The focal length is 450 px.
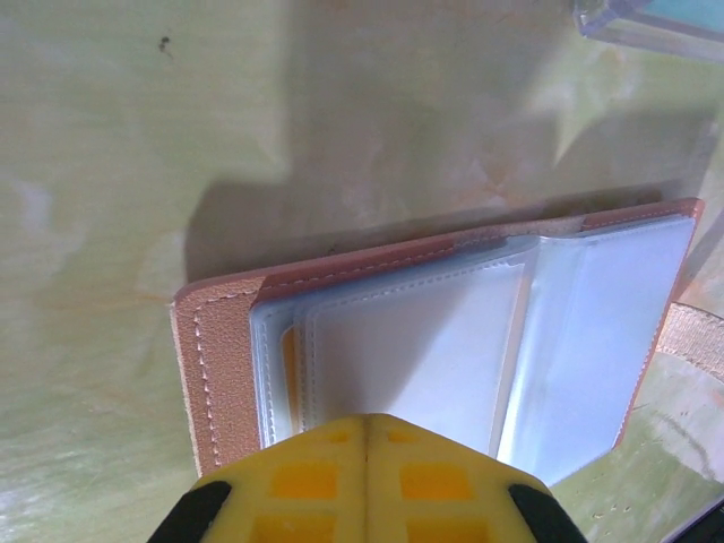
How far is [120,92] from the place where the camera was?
6.1cm

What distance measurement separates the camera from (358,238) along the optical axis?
0.09 m

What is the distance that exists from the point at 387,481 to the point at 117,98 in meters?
0.07

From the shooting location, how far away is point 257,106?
71 millimetres

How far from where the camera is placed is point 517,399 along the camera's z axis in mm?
125

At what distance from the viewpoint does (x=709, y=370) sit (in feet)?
0.53

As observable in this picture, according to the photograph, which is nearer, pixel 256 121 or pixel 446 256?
pixel 256 121

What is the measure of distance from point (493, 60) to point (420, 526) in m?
0.09

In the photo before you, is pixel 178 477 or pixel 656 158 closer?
pixel 178 477

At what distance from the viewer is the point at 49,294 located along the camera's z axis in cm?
6.6

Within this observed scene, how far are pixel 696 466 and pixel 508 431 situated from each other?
0.25 meters

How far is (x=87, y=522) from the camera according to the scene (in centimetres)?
8.3

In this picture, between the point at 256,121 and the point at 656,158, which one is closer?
the point at 256,121

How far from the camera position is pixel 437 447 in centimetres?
7.5

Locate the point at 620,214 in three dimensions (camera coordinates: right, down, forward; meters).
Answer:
(0.072, -0.016, 0.122)

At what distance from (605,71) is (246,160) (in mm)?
91

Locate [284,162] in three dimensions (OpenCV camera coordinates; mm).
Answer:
(-13, -19, 76)

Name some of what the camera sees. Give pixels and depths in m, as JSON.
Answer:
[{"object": "orange card", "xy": [291, 379], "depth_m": 0.084}]
